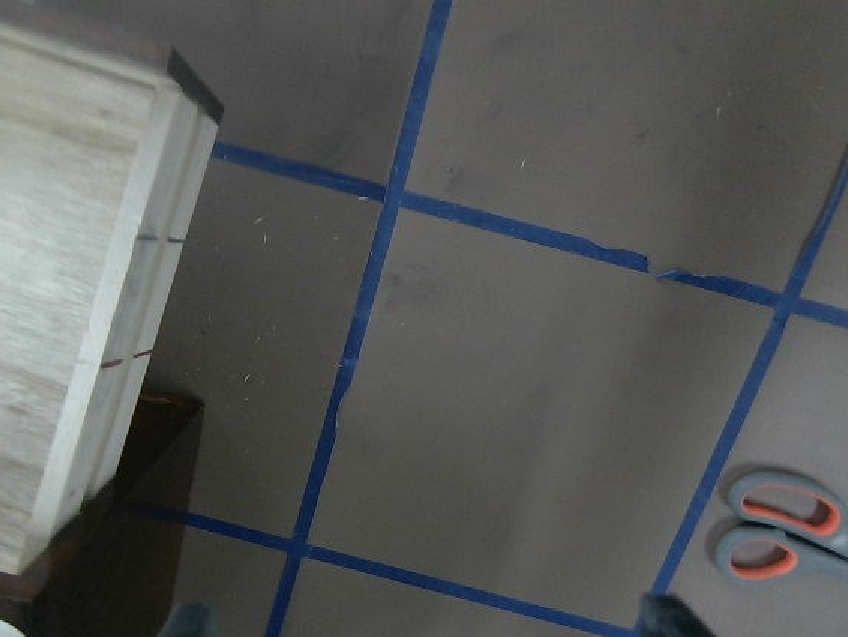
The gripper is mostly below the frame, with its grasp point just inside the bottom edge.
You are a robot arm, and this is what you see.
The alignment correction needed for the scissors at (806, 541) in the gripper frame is 263 mm right and 85 mm down.
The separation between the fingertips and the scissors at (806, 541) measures 392 mm.
